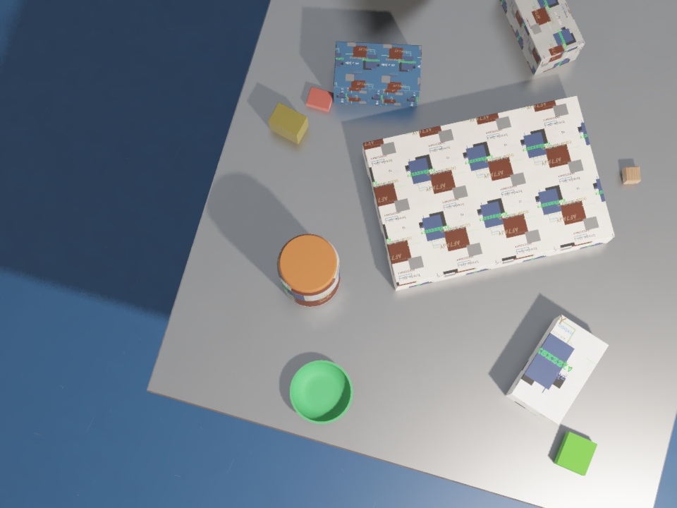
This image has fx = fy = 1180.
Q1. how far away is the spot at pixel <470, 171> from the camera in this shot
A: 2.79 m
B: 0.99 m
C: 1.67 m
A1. C

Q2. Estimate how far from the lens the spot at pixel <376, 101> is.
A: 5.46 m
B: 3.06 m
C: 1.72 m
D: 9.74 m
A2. C

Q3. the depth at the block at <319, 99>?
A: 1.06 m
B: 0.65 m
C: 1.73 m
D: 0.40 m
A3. C

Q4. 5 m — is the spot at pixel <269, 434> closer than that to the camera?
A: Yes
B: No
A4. A

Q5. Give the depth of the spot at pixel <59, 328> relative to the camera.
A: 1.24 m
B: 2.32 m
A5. B

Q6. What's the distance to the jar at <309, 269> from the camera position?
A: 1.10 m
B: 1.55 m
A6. B

